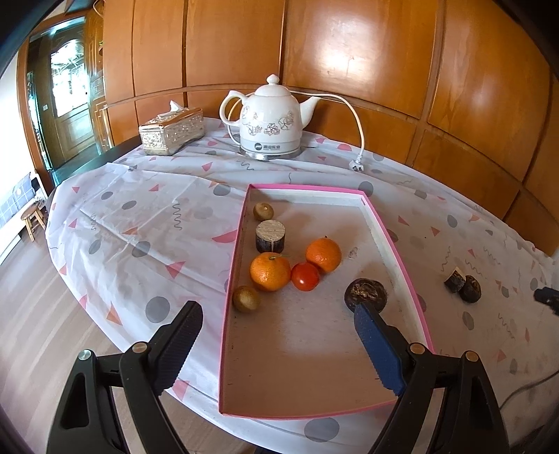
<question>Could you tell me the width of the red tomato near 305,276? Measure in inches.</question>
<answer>1.1 inches.</answer>
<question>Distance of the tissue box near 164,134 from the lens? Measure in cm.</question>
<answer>44.0 centimetres.</answer>
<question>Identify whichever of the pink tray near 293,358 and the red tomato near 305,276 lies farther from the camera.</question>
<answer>The red tomato.</answer>
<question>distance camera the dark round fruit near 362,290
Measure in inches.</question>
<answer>7.8 inches.</answer>
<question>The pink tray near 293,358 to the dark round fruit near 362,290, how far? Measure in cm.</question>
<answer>9.3 centimetres.</answer>
